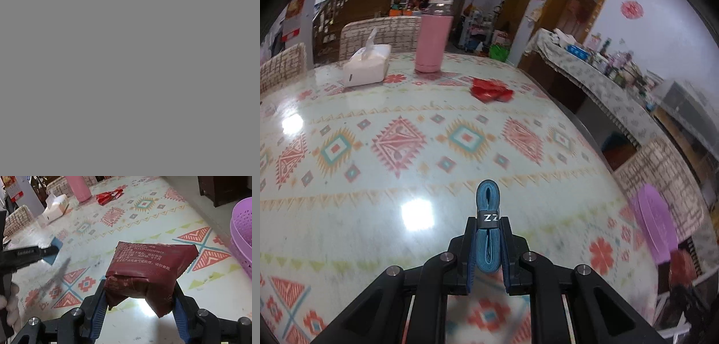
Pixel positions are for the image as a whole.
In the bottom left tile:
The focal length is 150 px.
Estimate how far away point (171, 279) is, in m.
0.092
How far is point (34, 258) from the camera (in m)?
0.212
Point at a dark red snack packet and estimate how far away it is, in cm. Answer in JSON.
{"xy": [150, 268], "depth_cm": 9.4}
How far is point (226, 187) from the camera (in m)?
1.345
